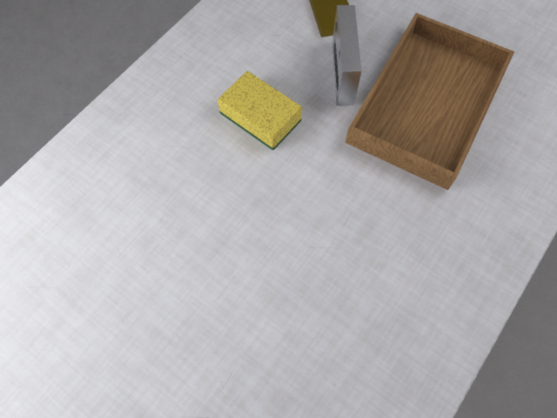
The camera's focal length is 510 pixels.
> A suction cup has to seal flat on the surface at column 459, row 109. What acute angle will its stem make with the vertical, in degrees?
0 degrees.
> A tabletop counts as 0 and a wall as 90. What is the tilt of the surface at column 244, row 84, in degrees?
0 degrees.
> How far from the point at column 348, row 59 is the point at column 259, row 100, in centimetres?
13 cm.
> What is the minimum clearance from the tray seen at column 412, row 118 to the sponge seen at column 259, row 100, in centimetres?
7 cm.
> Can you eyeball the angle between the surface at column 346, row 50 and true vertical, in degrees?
90 degrees.
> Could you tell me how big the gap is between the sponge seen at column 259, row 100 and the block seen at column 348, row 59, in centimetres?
6 cm.
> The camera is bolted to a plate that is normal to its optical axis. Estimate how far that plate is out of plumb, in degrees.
66 degrees.
